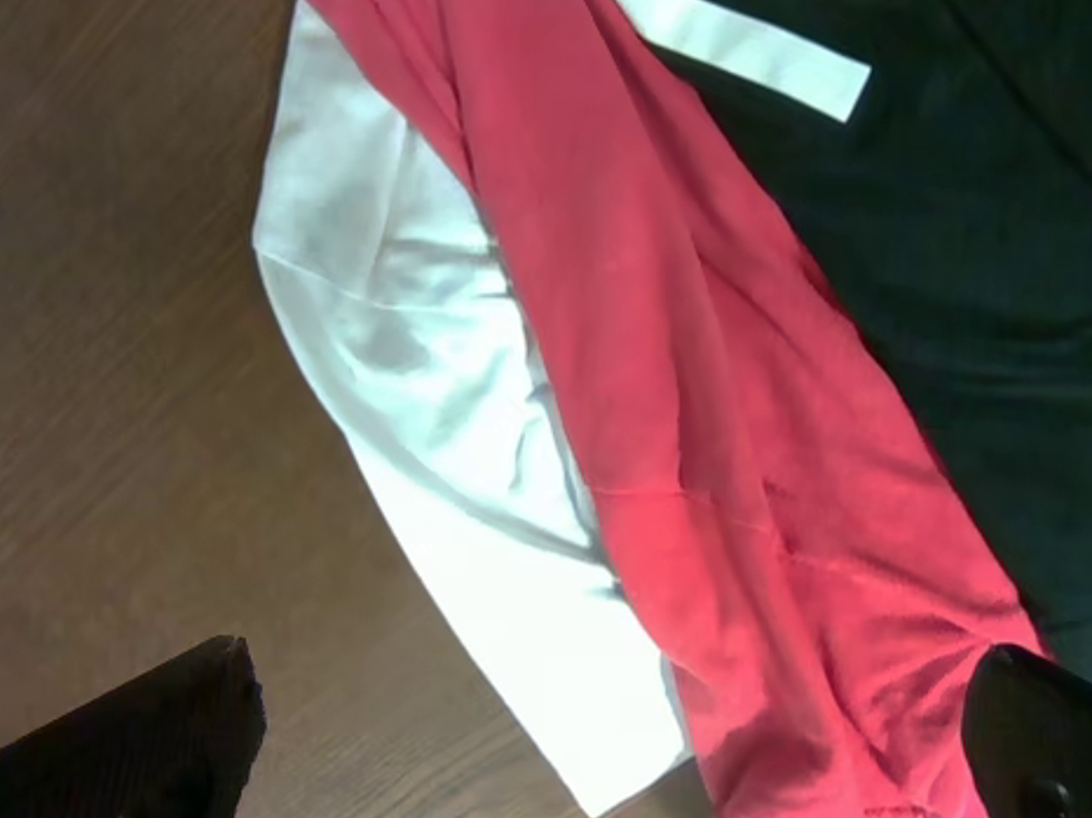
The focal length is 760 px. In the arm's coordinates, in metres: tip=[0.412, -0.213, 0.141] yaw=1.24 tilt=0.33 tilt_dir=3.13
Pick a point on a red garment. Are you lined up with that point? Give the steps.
Red garment: pixel (687, 406)
Where the gripper would land: (660, 471)
Error right in the image ≈ 0.007 m
Error up in the image ≈ 0.019 m
Image right, in the arm's axes = (cos(yaw), sin(yaw)) = (cos(1.24), sin(1.24)) = (0.325, 0.946)
Image up, in the arm's axes = (-sin(yaw), cos(yaw)) = (-0.946, 0.325)
Move = error right · image right + error up · image up = 0.007 · (0.325, 0.946) + 0.019 · (-0.946, 0.325) = (-0.016, 0.013) m
Target = tip + move = (0.412, -0.213) + (-0.016, 0.013) = (0.396, -0.200) m
Length of the move = √((-0.016)² + 0.013²) = 0.021 m
Lined up (within 0.02 m)? 0.021 ≥ 0.02, so no
